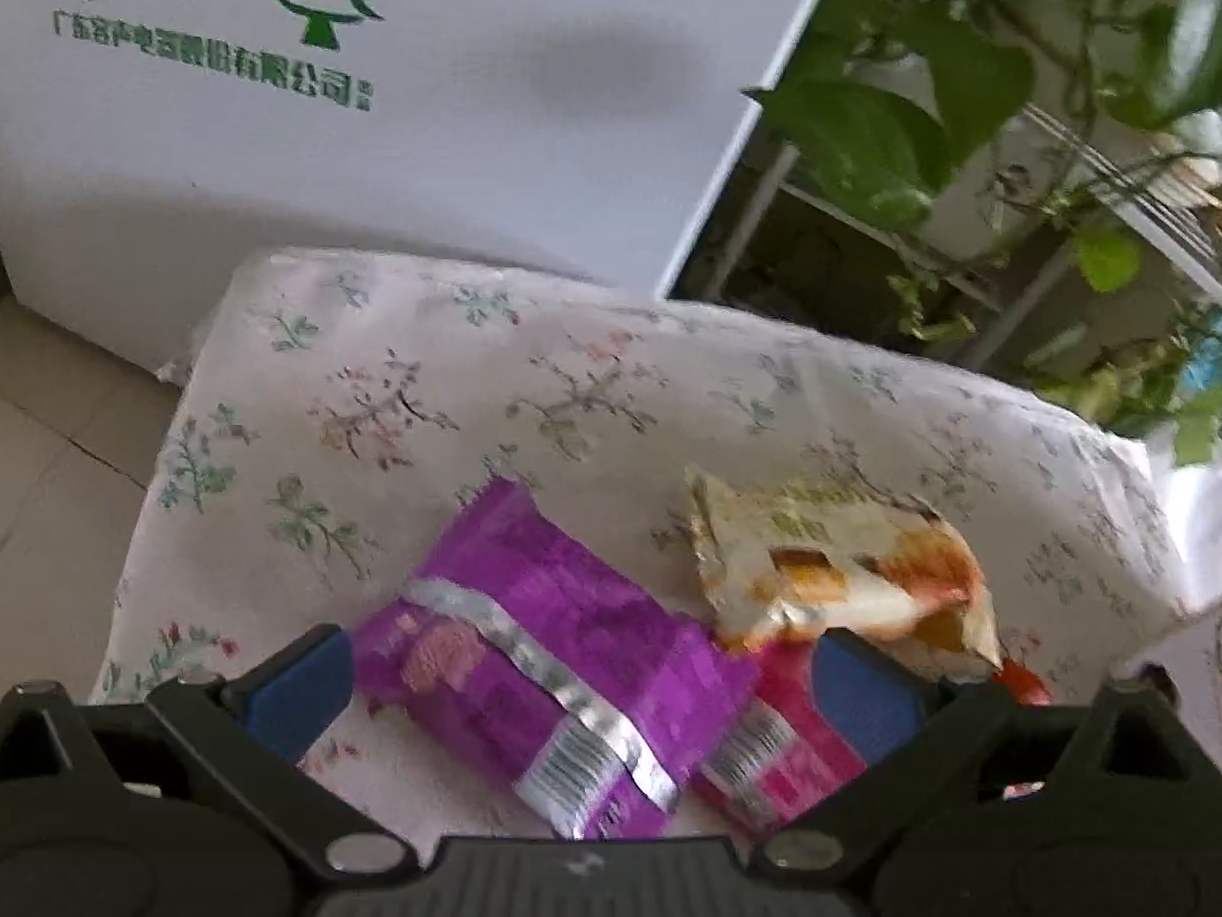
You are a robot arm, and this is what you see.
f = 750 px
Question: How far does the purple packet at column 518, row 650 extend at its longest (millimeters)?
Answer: Maybe 97 mm.

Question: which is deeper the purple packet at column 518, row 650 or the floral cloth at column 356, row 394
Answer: The floral cloth is further.

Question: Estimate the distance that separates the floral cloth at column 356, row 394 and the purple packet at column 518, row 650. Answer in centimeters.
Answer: Best guess: 12.7 cm.

